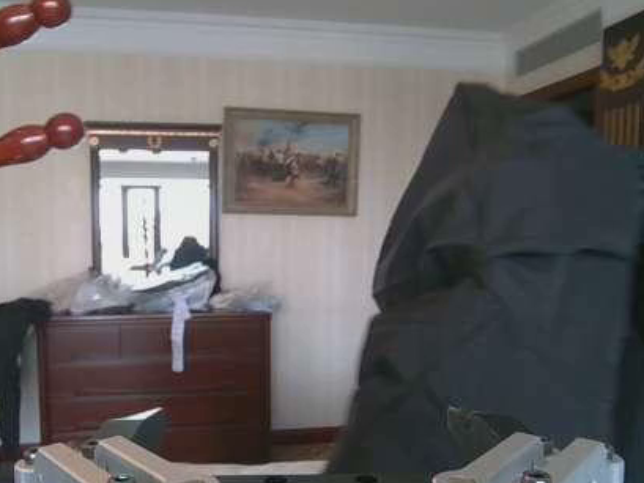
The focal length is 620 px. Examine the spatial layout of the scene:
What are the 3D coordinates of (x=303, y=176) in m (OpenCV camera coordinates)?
(-0.116, -0.379, 3.719)

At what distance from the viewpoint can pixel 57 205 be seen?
335.9cm

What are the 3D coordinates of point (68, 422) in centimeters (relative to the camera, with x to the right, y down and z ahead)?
(-126.5, 90.4, 296.2)

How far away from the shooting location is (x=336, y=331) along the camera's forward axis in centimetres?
380.4

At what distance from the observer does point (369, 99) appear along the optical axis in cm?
382.3

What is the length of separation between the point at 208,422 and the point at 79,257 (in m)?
1.175

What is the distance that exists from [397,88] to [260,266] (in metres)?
1.363

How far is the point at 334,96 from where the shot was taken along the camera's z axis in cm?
376.8

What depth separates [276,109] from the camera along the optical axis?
368.1 cm

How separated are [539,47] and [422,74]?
0.663 metres

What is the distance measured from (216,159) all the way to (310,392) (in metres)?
1.509

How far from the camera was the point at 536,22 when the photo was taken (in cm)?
368.6

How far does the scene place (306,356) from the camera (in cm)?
375.8

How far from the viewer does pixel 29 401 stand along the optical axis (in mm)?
3010

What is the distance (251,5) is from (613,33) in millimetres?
1804

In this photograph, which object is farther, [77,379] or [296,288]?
[296,288]

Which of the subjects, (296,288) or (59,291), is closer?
(59,291)

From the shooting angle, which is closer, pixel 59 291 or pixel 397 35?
pixel 59 291

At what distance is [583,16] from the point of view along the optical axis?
3304 mm

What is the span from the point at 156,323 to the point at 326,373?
1200 millimetres

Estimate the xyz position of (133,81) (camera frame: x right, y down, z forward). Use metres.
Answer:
(-1.063, -0.901, 3.473)
